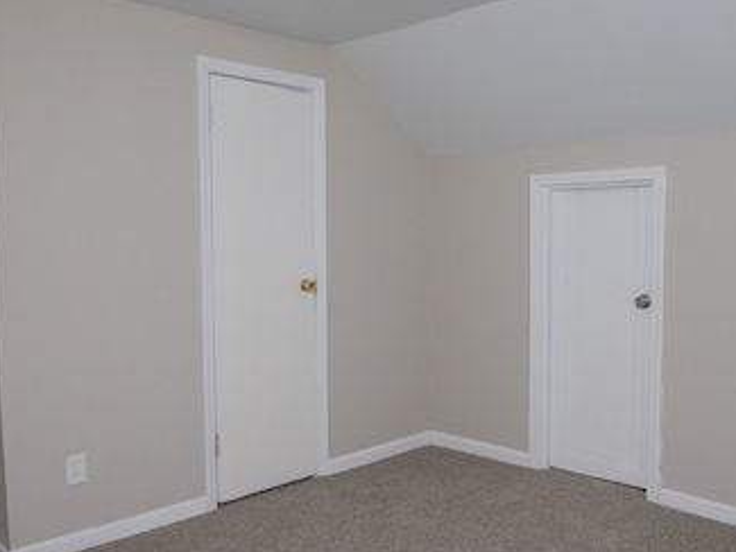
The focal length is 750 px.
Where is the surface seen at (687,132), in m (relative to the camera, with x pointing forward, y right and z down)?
(3.35, 1.45, -0.65)

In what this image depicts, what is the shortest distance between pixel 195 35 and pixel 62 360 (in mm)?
1551

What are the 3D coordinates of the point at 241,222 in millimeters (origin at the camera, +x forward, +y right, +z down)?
(3634, -611, -259)

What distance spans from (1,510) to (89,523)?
0.34 m

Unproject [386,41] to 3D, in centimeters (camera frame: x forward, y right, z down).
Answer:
(374, 9, -118)

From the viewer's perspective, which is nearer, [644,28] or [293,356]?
[644,28]

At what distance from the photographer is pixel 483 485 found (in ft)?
12.5

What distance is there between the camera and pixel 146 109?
3267mm

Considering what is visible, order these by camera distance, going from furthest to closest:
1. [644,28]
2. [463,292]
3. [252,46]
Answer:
[463,292] → [252,46] → [644,28]

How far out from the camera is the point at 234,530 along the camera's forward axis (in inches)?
130

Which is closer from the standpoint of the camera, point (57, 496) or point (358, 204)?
point (57, 496)

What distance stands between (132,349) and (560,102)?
7.51 feet

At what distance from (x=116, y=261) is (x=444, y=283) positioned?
1.99 metres

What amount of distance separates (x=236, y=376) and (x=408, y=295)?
1252mm

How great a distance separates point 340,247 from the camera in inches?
160

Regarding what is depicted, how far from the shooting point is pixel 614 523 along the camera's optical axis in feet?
10.8

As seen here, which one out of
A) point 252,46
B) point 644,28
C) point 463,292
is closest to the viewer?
point 644,28

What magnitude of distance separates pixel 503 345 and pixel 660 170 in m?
1.30

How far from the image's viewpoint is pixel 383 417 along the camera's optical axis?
434 cm

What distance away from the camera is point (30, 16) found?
2938mm

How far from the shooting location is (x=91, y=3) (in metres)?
3.08

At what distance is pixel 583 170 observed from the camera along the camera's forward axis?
3765 mm

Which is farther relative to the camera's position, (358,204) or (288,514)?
(358,204)
